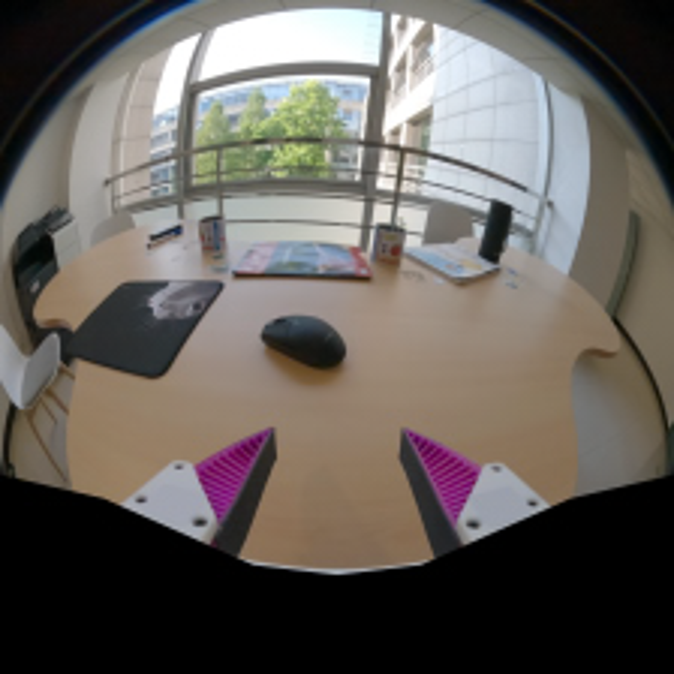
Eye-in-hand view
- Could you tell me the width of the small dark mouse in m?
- Around 0.054 metres
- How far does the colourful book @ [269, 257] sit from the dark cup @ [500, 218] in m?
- Around 0.704 metres
